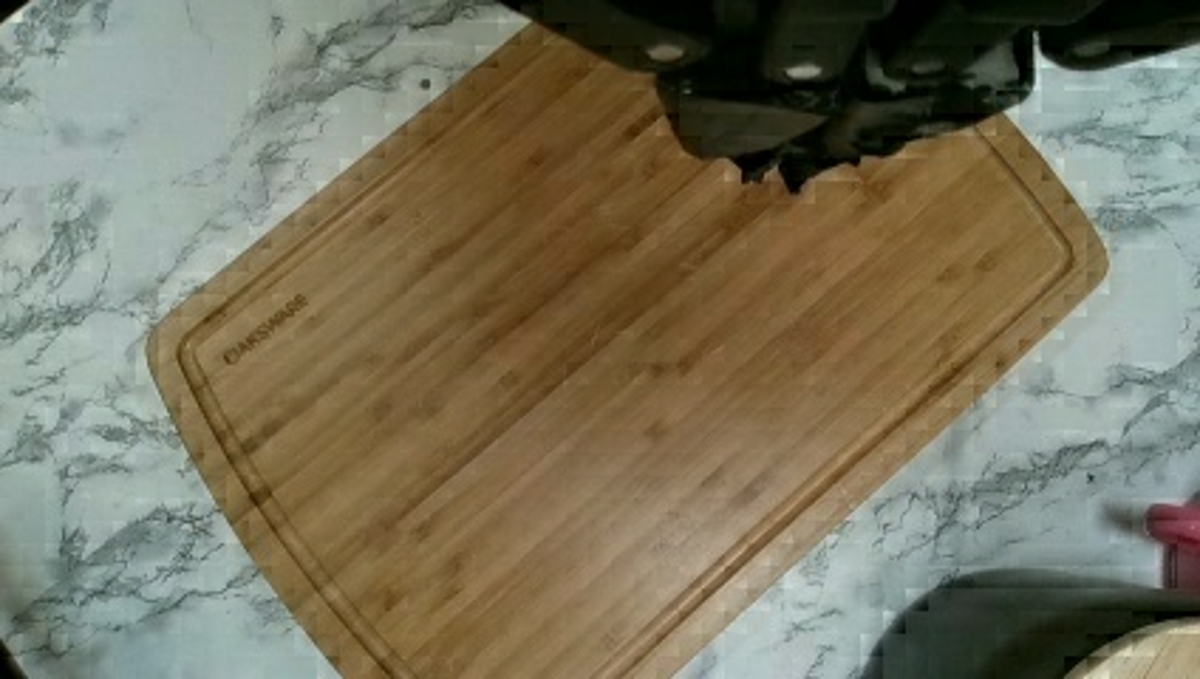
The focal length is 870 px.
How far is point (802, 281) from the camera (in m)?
0.431
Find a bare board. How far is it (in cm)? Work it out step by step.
Pixel: (567, 425)
Opposite edges: (434, 104), (805, 553)
Apparent size = √((805 - 434)² + (553 - 104)²) = 582 px
True size ≈ 29.6 cm
Distance = focal length · true size / apparent size = 870 · 29.6 / 582 = 44.2 cm
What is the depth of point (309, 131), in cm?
46.6
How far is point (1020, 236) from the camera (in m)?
0.431
